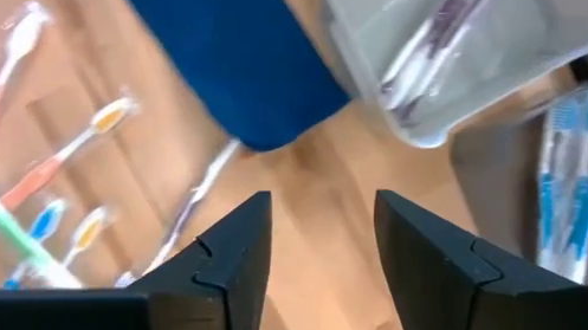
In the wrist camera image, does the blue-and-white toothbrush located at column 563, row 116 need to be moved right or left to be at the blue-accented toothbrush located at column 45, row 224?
left
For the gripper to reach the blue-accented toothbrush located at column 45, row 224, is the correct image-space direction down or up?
down
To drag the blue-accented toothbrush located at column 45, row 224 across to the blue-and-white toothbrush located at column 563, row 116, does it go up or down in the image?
up
